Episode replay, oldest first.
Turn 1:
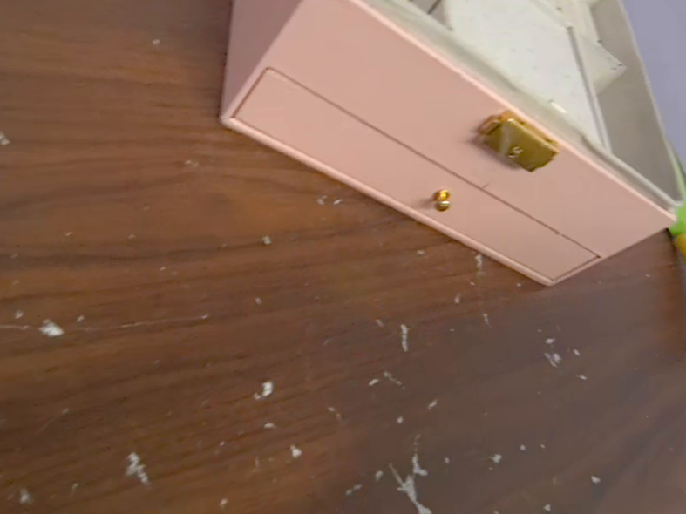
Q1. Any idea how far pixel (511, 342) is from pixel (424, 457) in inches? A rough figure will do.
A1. 4 inches

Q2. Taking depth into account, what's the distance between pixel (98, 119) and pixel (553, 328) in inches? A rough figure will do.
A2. 10 inches

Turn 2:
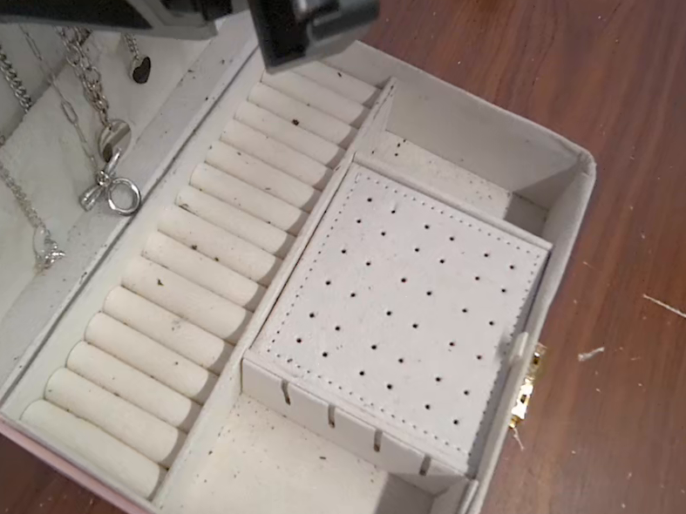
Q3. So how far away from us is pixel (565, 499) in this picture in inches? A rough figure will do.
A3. 12 inches

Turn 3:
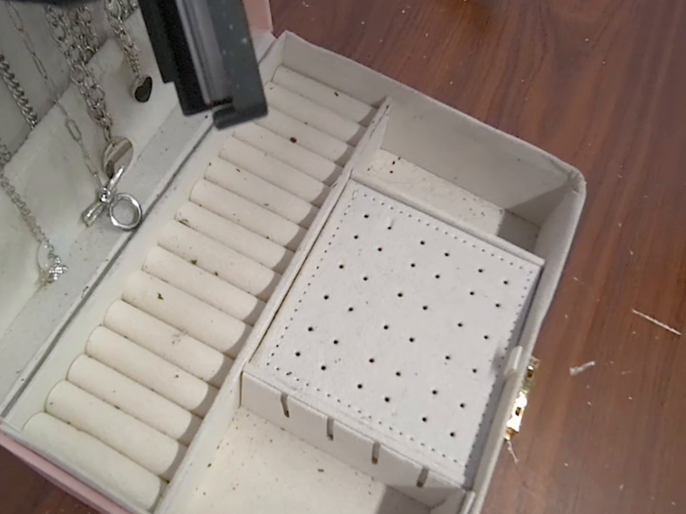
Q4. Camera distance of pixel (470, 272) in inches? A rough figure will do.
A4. 11 inches

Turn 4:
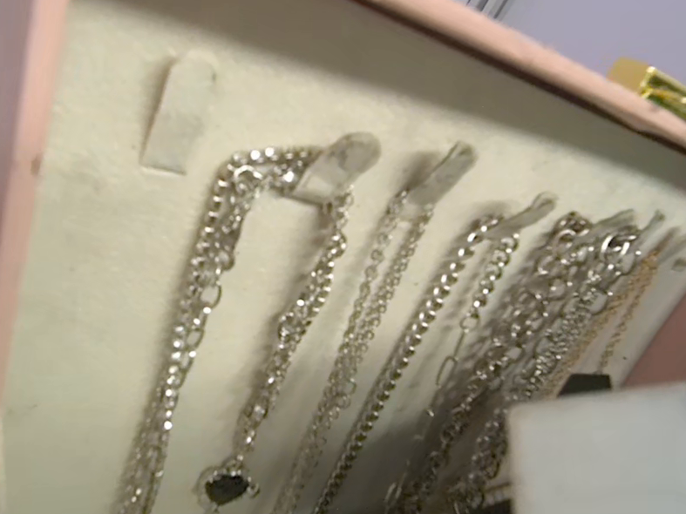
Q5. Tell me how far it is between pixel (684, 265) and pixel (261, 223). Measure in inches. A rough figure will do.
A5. 6 inches

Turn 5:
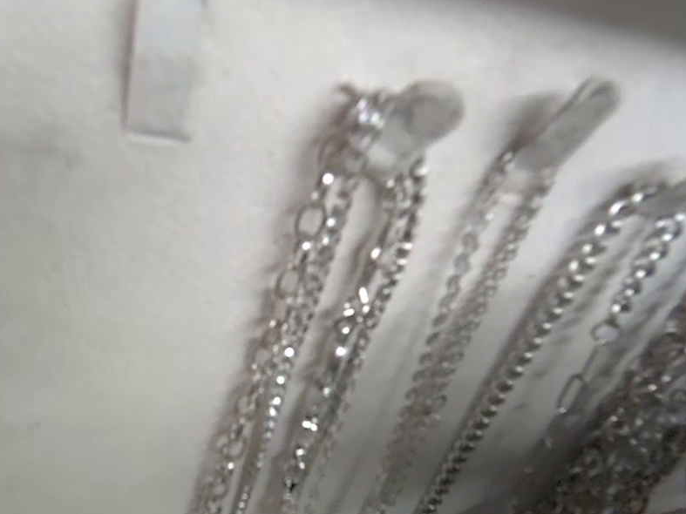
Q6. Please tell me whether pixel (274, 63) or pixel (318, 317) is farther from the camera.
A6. pixel (318, 317)

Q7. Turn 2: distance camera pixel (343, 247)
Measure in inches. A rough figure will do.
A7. 10 inches

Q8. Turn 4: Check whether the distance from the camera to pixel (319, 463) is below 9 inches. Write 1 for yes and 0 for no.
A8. 1

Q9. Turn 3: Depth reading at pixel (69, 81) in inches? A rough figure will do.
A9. 9 inches

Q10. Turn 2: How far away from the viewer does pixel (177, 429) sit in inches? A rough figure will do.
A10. 9 inches

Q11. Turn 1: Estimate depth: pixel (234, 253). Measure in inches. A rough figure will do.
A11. 9 inches

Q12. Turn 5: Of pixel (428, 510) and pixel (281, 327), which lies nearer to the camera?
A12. pixel (281, 327)

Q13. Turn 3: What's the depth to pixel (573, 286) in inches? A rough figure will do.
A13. 15 inches

